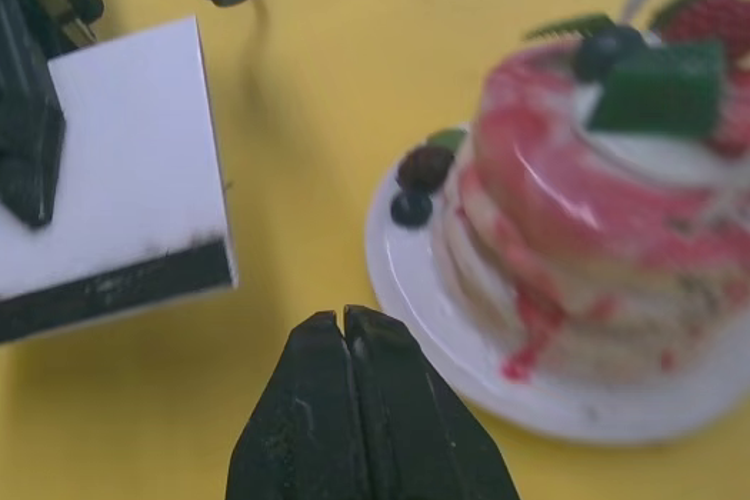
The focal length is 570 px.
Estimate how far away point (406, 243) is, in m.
0.177
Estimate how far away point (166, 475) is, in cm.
14.8
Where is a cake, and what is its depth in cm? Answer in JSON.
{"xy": [592, 226], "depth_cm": 12.2}
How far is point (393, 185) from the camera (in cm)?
18.9
